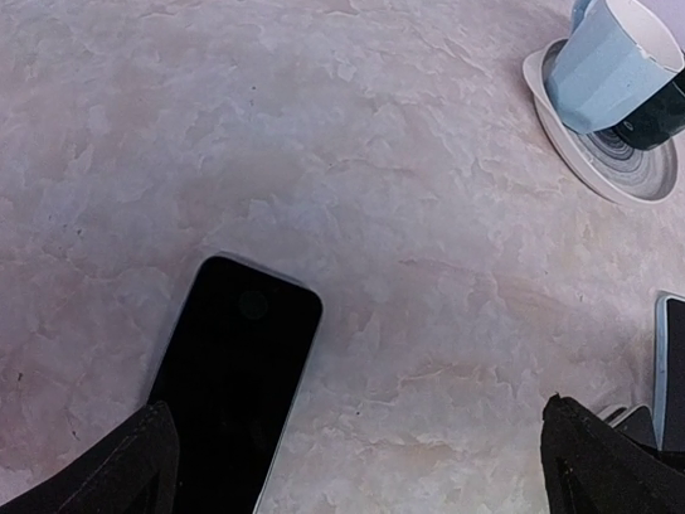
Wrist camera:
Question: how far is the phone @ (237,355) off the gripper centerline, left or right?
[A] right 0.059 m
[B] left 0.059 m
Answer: B

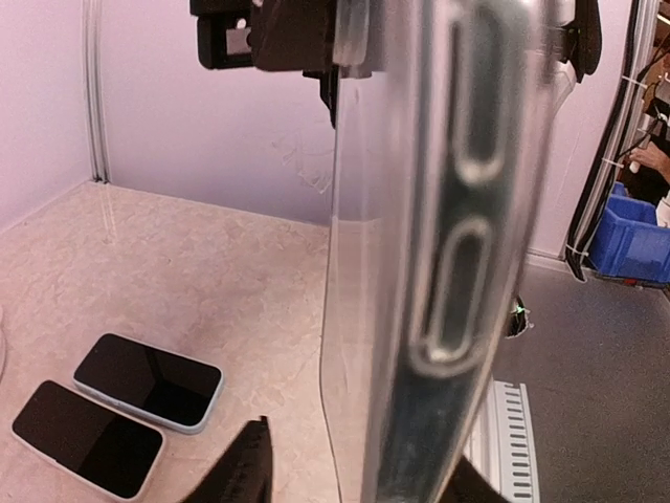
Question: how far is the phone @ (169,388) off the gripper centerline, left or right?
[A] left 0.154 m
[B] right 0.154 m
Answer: A

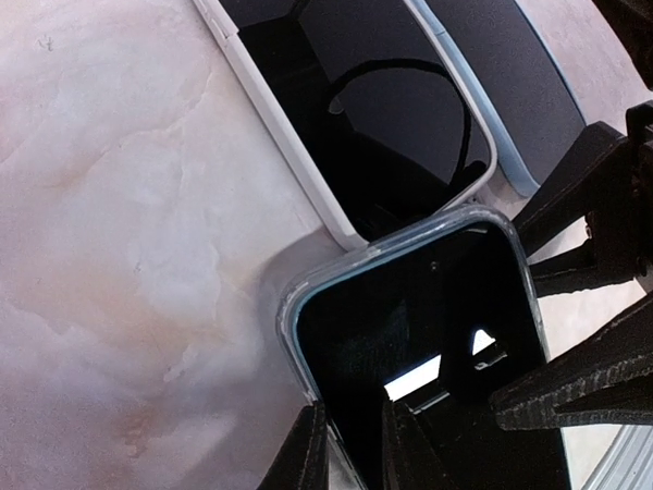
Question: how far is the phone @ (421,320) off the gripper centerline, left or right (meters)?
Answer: right 0.019 m

